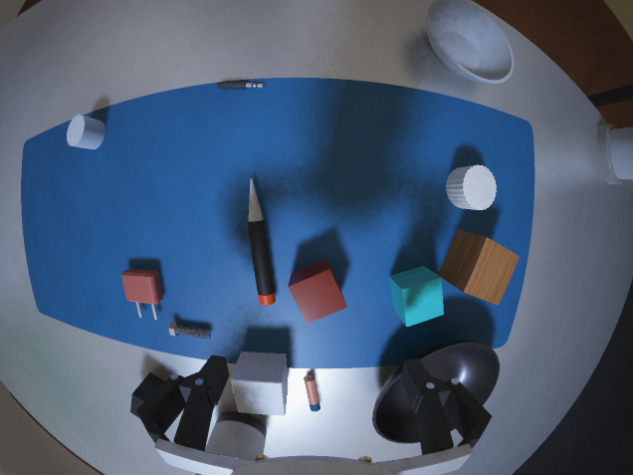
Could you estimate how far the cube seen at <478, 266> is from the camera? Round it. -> approximately 15 cm
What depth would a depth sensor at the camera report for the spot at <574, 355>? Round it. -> approximately 23 cm
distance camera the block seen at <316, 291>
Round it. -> approximately 17 cm
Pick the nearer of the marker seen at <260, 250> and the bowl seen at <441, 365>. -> the marker
